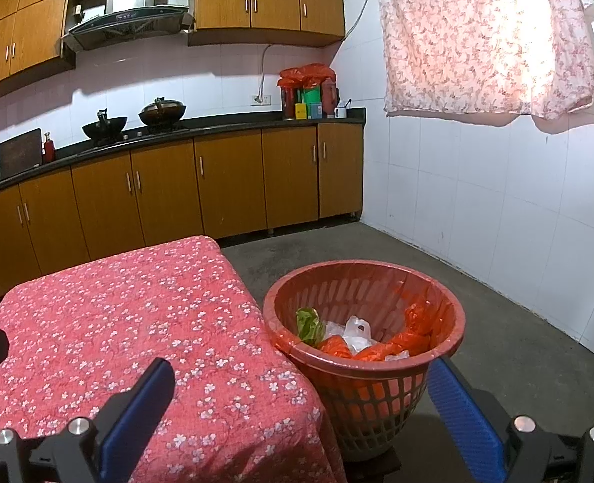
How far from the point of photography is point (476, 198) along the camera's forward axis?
52.72 inches

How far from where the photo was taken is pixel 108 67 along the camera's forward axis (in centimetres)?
167.7

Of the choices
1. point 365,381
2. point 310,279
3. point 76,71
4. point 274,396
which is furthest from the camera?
point 76,71

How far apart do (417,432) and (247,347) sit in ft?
2.066

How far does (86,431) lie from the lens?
54 millimetres

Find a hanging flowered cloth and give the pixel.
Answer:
(484, 35)

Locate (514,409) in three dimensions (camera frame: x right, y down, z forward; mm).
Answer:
(669, 490, 659)

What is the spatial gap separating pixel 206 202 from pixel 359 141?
3.710 feet

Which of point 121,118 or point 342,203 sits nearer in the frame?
point 121,118

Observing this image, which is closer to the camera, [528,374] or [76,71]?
[528,374]

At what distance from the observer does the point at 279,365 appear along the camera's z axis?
30.3 cm

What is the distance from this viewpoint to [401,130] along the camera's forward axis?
174.2cm

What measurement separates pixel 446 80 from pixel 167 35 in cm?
193.4

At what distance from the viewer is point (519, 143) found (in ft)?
3.422

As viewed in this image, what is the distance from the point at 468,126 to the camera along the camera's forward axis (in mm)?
1282

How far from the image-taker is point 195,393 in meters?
0.265

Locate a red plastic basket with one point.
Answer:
(449,323)

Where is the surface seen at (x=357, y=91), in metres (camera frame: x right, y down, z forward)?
(0.433, -1.113, 2.042)

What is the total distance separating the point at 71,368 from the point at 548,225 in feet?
5.045
